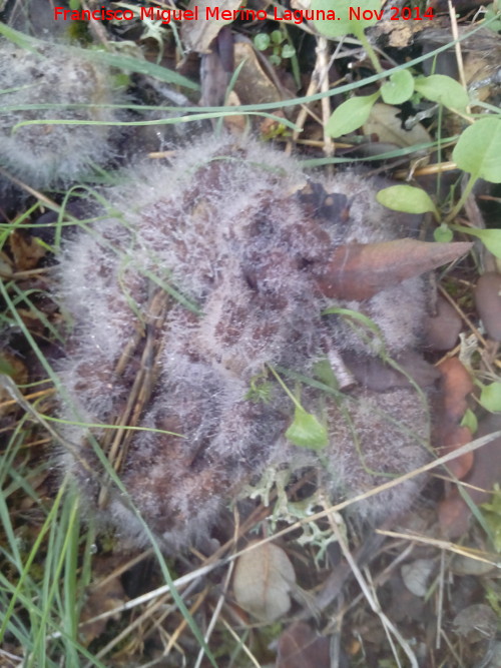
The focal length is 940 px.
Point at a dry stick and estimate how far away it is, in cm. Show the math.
Location: (137, 389)
Edge pixels: (101, 507), (163, 292)
Span in the image = √((163 − 101)² + (507 − 292)²) = 224 px
Physical span ≈ 5.4 cm
Distance from the camera = focal length × physical span / span in the image = 940 × 5.4 / 224 = 22.7 cm
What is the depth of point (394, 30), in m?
0.235
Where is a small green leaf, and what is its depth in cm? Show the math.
Location: (406, 199)
Edge pixels: (377, 194), (434, 204)
Span in the image = √((434 − 377)² + (204 − 194)²) = 58 px
Physical span ≈ 1.4 cm
Distance from the camera = focal length × physical span / span in the image = 940 × 1.4 / 58 = 22.7 cm
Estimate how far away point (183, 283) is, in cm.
22.3
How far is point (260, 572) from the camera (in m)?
0.231
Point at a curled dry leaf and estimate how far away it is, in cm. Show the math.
Location: (376, 264)
Edge pixels: (318, 280), (470, 244)
Span in the image = √((470 − 318)² + (280 − 244)²) = 156 px
Physical span ≈ 3.6 cm
Distance from the camera = focal length × physical span / span in the image = 940 × 3.6 / 156 = 21.7 cm
